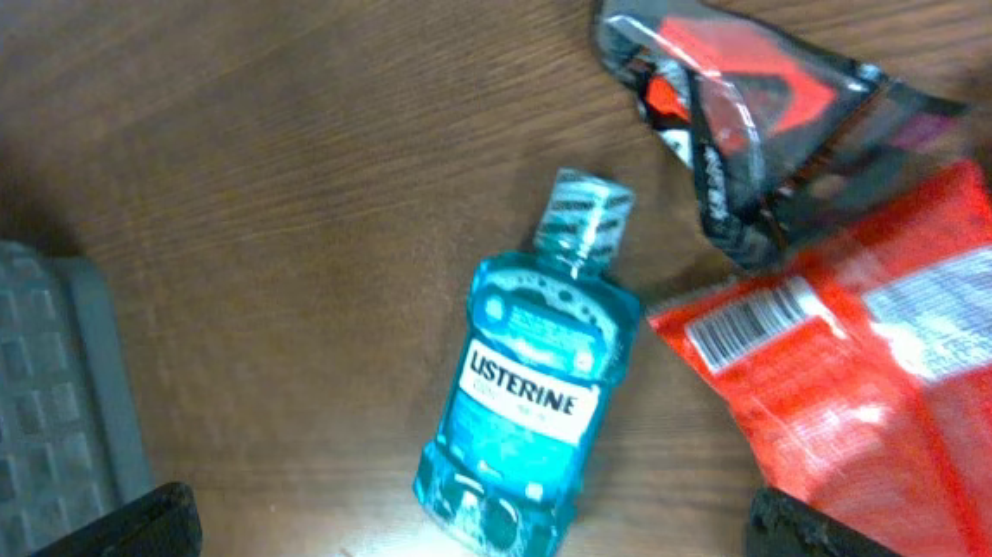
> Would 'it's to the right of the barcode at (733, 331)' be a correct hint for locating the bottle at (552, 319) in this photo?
No.
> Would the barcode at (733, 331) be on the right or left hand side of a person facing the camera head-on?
Left.
